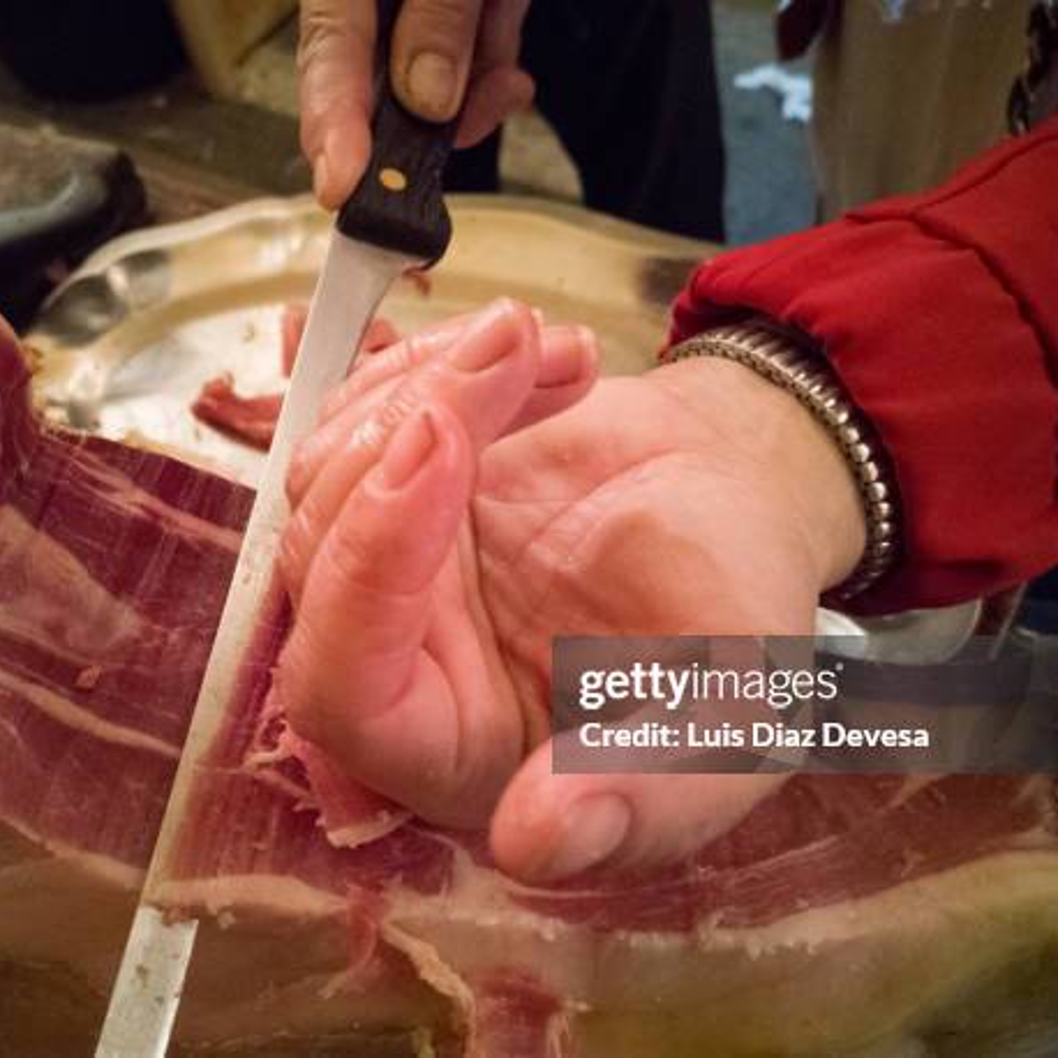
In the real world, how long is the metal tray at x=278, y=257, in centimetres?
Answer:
36 cm
